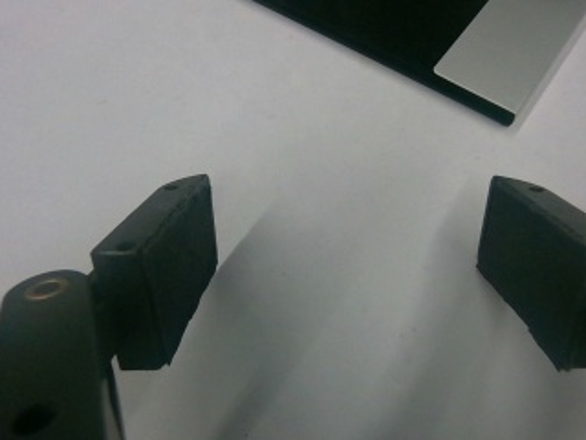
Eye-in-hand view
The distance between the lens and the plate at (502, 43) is 13.2cm.
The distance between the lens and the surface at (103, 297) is 6.6cm.
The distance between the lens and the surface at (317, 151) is 12.2cm.
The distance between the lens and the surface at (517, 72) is 12.6cm.
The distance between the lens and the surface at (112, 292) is 6.6cm.
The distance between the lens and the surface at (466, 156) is 11.6cm.
